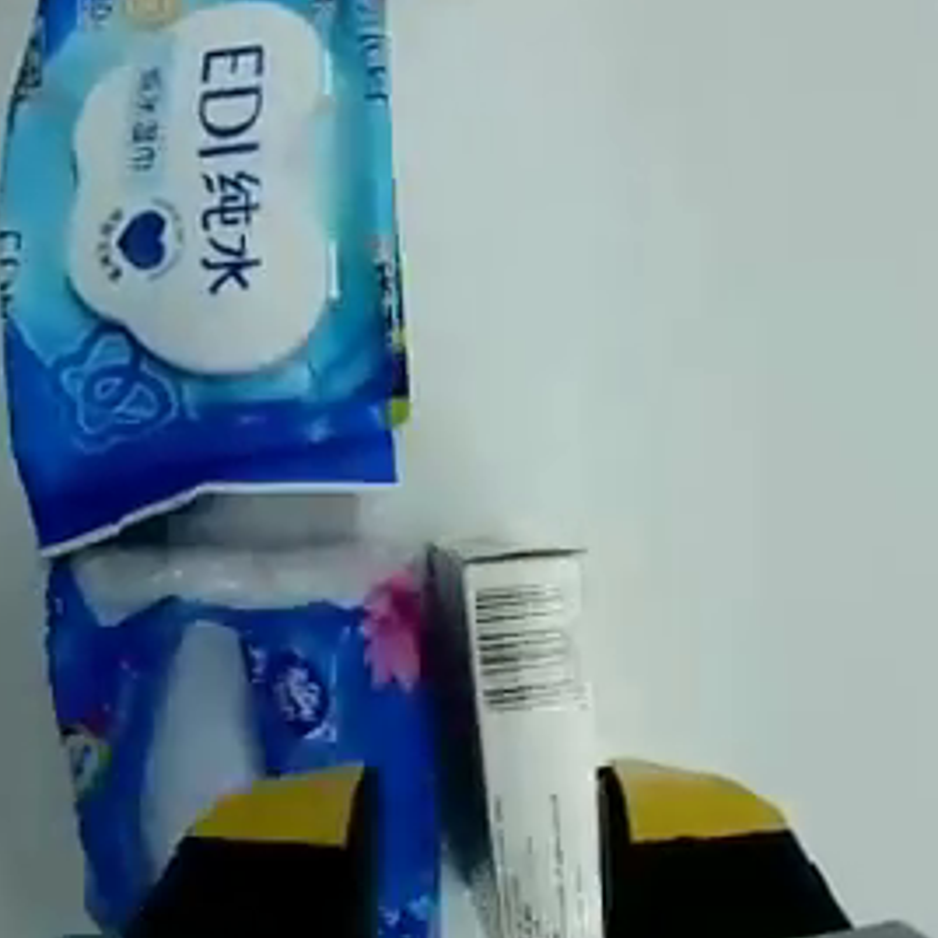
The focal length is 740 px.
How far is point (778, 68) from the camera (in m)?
0.252
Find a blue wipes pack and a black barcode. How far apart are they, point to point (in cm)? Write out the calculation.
Blue wipes pack: pixel (190, 222), depth ≈ 17.6 cm
Black barcode: pixel (526, 642), depth ≈ 15.4 cm
Difference across the image ≈ 13.2 cm
Depth difference = 17.6 - 15.4 = 2.2 cm
Straight-line distance = √(difference across the image² + depth difference²) = √(13.2² + 2.2²) = 13.4 cm
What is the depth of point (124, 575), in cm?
16.5
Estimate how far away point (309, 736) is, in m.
0.152
